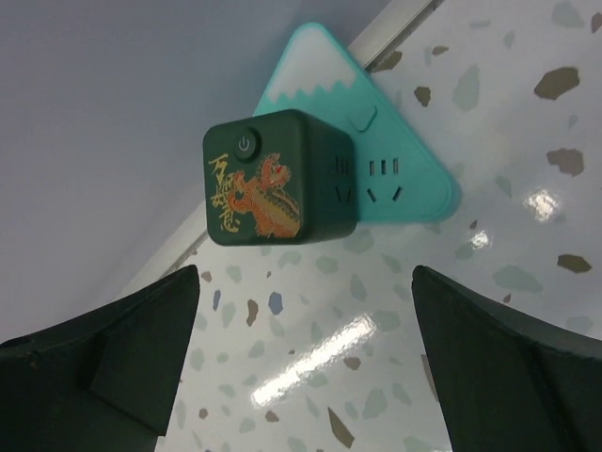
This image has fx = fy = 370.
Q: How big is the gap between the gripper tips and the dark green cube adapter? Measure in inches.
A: 1.6
